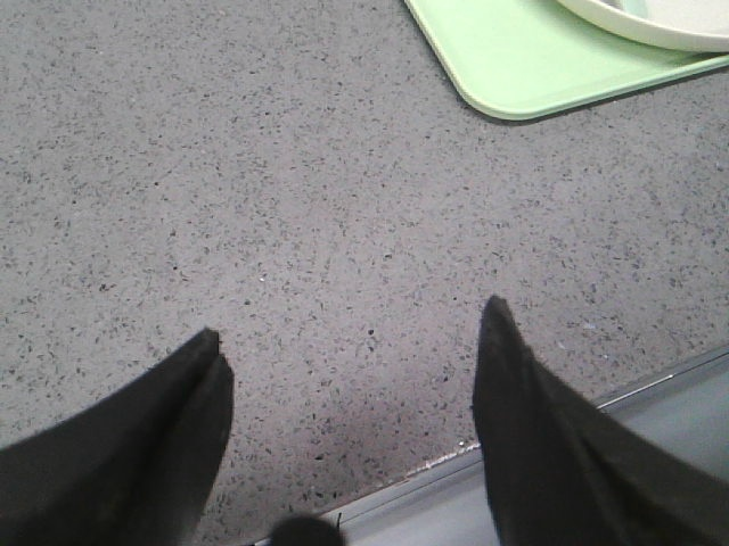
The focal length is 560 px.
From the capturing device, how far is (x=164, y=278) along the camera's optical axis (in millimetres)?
268

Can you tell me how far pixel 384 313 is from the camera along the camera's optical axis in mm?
265

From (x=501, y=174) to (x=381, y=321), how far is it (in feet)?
0.366

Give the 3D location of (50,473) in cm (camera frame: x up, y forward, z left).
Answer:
(-2.7, 6.6, 3.7)

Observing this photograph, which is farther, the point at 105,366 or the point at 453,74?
the point at 453,74

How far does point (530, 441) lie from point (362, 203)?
0.697 feet

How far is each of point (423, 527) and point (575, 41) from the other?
0.302m

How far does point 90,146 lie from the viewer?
12.02 inches

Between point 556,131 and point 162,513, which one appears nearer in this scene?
point 162,513

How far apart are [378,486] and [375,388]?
40mm

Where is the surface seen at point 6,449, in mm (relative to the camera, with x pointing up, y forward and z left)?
(-25, 70, 45)

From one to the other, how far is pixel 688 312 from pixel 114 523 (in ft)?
0.903

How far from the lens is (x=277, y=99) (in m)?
0.328

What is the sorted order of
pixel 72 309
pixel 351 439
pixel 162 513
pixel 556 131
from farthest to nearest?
pixel 556 131
pixel 72 309
pixel 351 439
pixel 162 513

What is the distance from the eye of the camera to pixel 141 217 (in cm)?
28.5

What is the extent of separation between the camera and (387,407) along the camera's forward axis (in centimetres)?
24.3

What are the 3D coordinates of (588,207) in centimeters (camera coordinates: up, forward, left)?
(2.2, 30.0, -11.9)

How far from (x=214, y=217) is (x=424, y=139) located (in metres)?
0.124

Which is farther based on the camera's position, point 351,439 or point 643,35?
point 643,35

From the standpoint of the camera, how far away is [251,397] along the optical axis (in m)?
0.242

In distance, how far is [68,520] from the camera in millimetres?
64

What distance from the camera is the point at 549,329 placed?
0.265m

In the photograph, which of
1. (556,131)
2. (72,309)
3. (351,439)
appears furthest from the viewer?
(556,131)
